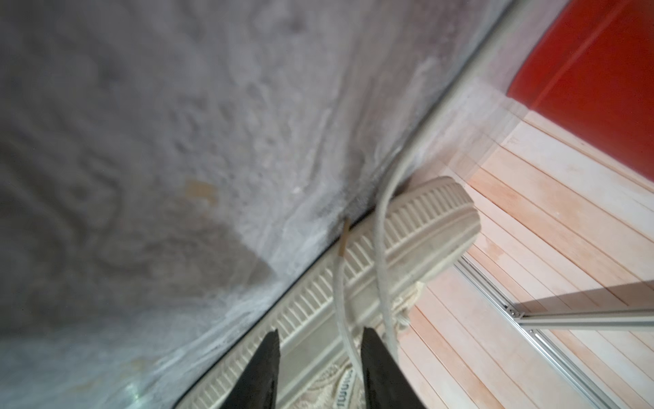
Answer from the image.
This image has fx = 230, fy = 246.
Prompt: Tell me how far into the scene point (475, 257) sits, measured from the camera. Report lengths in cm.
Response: That's 71.3 cm.

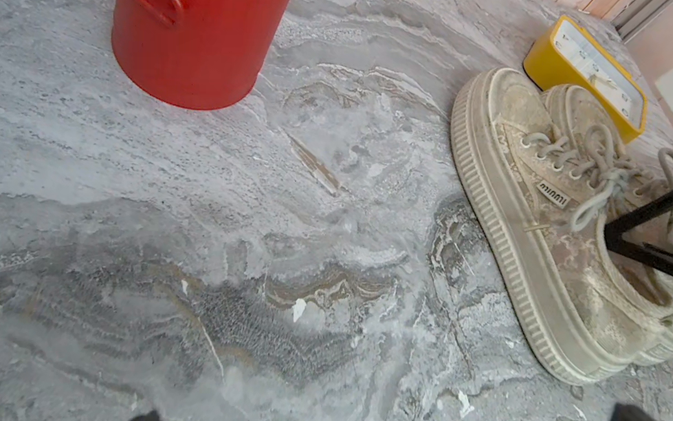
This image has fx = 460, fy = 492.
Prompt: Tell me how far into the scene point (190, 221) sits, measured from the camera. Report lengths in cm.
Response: That's 26.5 cm.

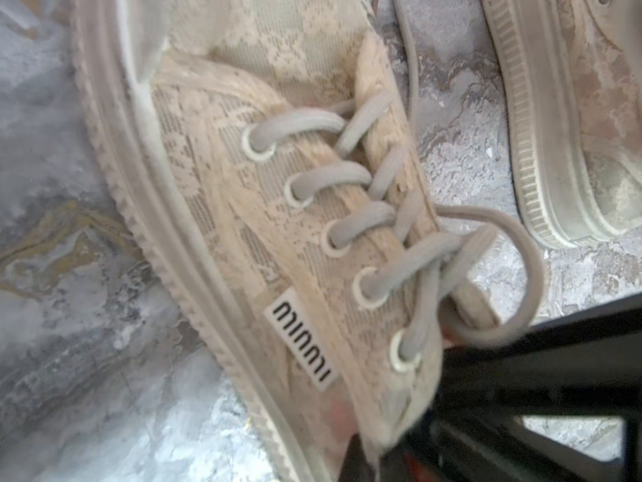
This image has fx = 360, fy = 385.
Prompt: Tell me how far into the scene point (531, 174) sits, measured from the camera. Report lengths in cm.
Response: That's 20.6 cm.

